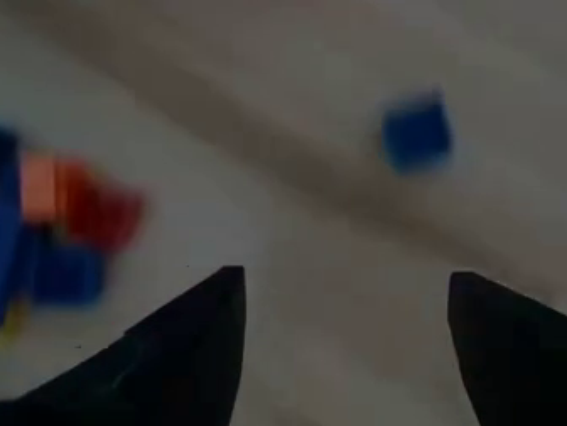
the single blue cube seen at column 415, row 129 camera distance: 29.2cm
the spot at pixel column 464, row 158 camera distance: 30.5cm
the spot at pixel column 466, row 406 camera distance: 31.0cm
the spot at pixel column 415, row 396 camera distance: 31.3cm
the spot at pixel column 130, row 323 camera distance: 32.7cm
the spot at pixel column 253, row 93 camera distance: 31.5cm
